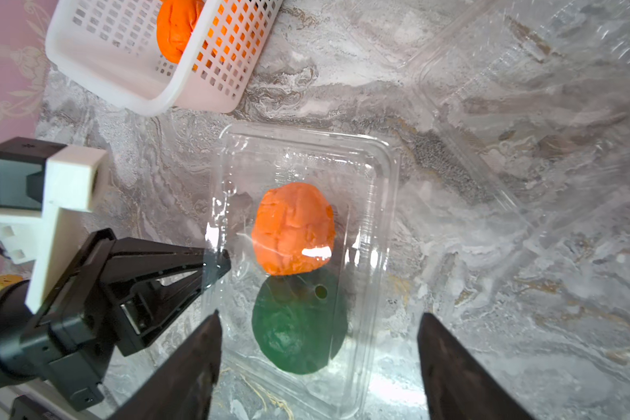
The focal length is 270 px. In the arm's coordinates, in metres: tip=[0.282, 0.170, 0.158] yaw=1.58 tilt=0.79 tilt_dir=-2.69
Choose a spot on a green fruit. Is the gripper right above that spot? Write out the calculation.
Green fruit: pixel (300, 308)
Going straight down, the gripper lands at: (386, 281)
Gap right in the image ≈ -0.049 m
Gap up in the image ≈ -0.013 m
Image right, in the arm's axes = (cos(yaw), sin(yaw)) = (cos(1.58), sin(1.58)) = (-0.009, 1.000)
Image up, in the arm's axes = (-sin(yaw), cos(yaw)) = (-1.000, -0.009)
Move = gap right × image right + gap up × image up = -0.049 × (-0.009, 1.000) + (-0.013) × (-1.000, -0.009) = (0.013, -0.049) m
Target = tip + move = (0.282, 0.170) + (0.013, -0.049) = (0.295, 0.121) m
Distance to move = √(0.013² + (-0.049)²) = 0.051 m
Lined up (within 0.02 m)? 0.051 ≥ 0.02, so no
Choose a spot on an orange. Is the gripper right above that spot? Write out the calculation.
Orange: pixel (292, 234)
Going straight down, the gripper lands at: (386, 281)
Gap right in the image ≈ -0.050 m
Gap up in the image ≈ 0.034 m
Image right, in the arm's axes = (cos(yaw), sin(yaw)) = (cos(1.58), sin(1.58)) = (-0.009, 1.000)
Image up, in the arm's axes = (-sin(yaw), cos(yaw)) = (-1.000, -0.009)
Move = gap right × image right + gap up × image up = -0.050 × (-0.009, 1.000) + 0.034 × (-1.000, -0.009) = (-0.034, -0.050) m
Target = tip + move = (0.282, 0.170) + (-0.034, -0.050) = (0.248, 0.120) m
Distance to move = √((-0.034)² + (-0.050)²) = 0.060 m
Lined up (within 0.02 m)? 0.060 ≥ 0.02, so no
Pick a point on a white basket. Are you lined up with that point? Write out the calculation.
White basket: pixel (102, 48)
Going straight down, the gripper lands at: (386, 281)
Gap right in the image ≈ -0.348 m
Gap up in the image ≈ 0.266 m
Image right, in the arm's axes = (cos(yaw), sin(yaw)) = (cos(1.58), sin(1.58)) = (-0.009, 1.000)
Image up, in the arm's axes = (-sin(yaw), cos(yaw)) = (-1.000, -0.009)
Move = gap right × image right + gap up × image up = -0.348 × (-0.009, 1.000) + 0.266 × (-1.000, -0.009) = (-0.263, -0.350) m
Target = tip + move = (0.282, 0.170) + (-0.263, -0.350) = (0.019, -0.180) m
Distance to move = √((-0.263)² + (-0.350)²) = 0.438 m
Lined up (within 0.02 m)? 0.438 ≥ 0.02, so no
